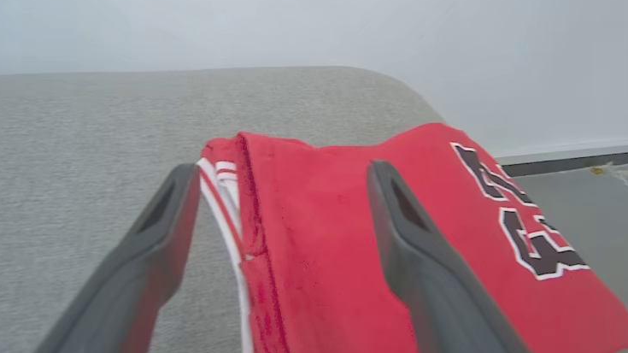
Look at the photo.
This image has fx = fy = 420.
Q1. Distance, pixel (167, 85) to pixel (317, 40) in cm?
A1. 26 centimeters

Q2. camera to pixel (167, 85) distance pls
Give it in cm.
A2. 35 centimeters

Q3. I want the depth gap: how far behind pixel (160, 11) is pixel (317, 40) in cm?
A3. 8 centimeters

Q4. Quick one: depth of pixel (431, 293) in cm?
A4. 7 centimeters

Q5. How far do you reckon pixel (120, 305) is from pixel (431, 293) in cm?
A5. 5 centimeters

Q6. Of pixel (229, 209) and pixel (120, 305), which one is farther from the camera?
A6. Pixel (229, 209)

